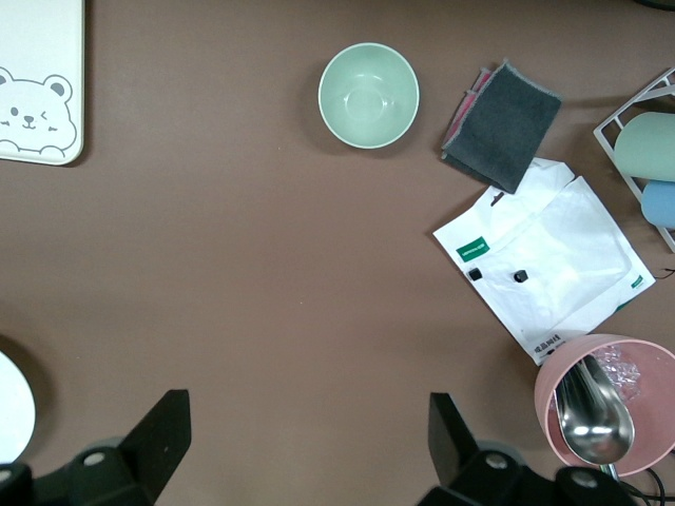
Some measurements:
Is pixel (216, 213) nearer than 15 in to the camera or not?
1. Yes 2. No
2. No
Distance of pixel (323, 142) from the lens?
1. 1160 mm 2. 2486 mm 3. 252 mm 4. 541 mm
4. 541 mm
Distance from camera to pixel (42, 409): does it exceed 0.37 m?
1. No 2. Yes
2. Yes
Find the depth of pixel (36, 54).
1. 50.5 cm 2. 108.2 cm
1. 50.5 cm
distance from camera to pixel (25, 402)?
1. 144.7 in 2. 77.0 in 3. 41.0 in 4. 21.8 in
4. 21.8 in
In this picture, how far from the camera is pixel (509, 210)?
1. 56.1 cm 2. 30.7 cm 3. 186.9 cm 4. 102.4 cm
1. 56.1 cm
